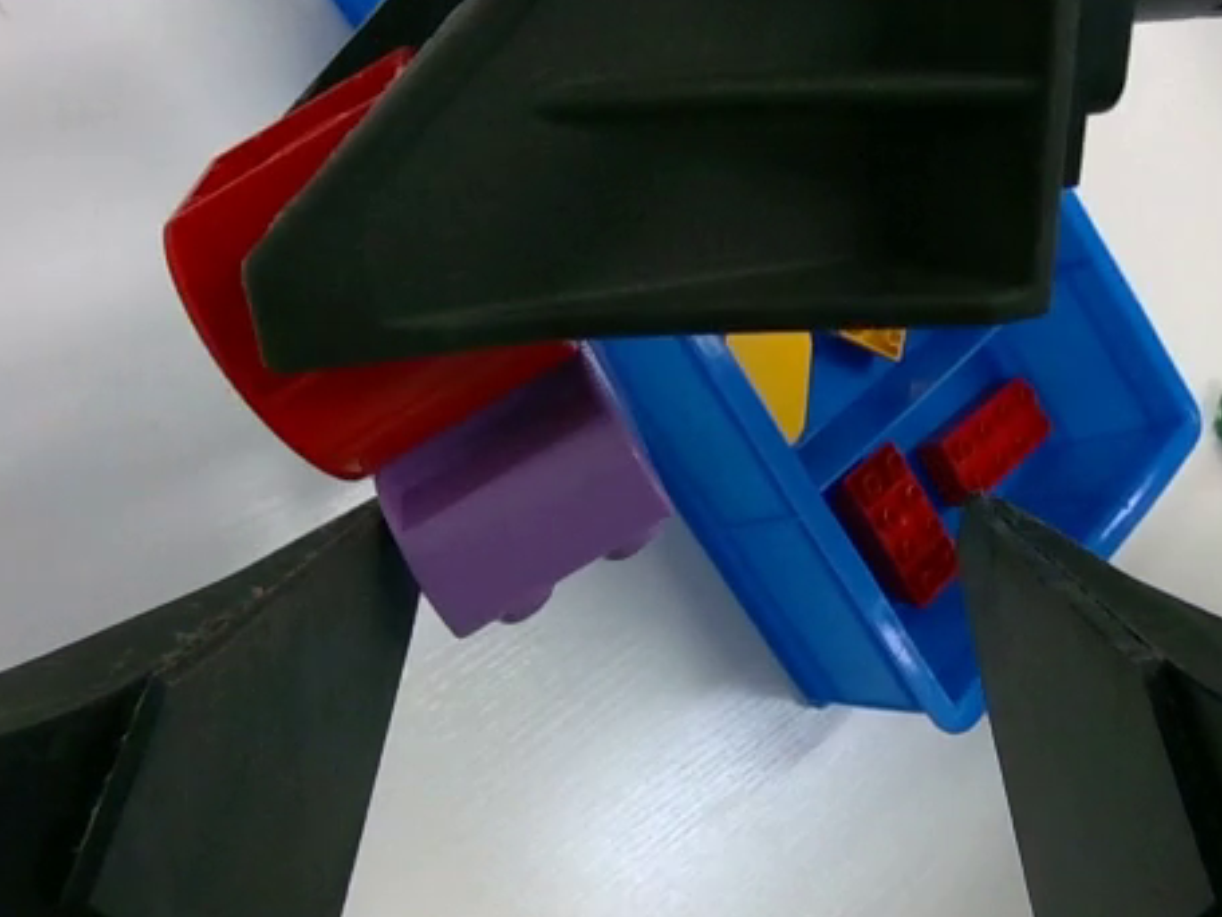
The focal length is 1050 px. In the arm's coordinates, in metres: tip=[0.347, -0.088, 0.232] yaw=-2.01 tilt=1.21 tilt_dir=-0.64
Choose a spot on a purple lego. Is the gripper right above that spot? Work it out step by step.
Purple lego: at (537, 489)
Going straight down, the gripper lands at: (380, 624)
Offset right in the image ≈ -0.026 m, after correcting for the viewing angle (in raw pixels, the point is right of the landing spot)
Offset up in the image ≈ 0.000 m
Image right, in the arm's axes = (cos(yaw), sin(yaw)) = (cos(-2.01), sin(-2.01)) = (-0.425, -0.905)
Image up, in the arm's axes = (-sin(yaw), cos(yaw)) = (0.905, -0.425)
Move = offset right · image right + offset up · image up = -0.026 · (-0.425, -0.905) + 0.000 · (0.905, -0.425) = (0.011, 0.024) m
Target = tip + move = (0.347, -0.088) + (0.011, 0.024) = (0.358, -0.064) m
Length of the move = √(0.011² + 0.024²) = 0.026 m
Lined up (within 0.02 m)? 0.026 ≥ 0.02, so no
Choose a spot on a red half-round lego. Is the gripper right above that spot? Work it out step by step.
Red half-round lego: at (352, 416)
Going straight down, the gripper lands at: (380, 624)
Offset right in the image ≈ -0.049 m
Offset up in the image ≈ 0.007 m
Image right, in the arm's axes = (cos(yaw), sin(yaw)) = (cos(-2.01), sin(-2.01)) = (-0.425, -0.905)
Image up, in the arm's axes = (-sin(yaw), cos(yaw)) = (0.905, -0.425)
Move = offset right · image right + offset up · image up = -0.049 · (-0.425, -0.905) + 0.007 · (0.905, -0.425) = (0.027, 0.041) m
Target = tip + move = (0.347, -0.088) + (0.027, 0.041) = (0.374, -0.047) m
Length of the move = √(0.027² + 0.041²) = 0.049 m
Lined up (within 0.02 m)? 0.049 ≥ 0.02, so no
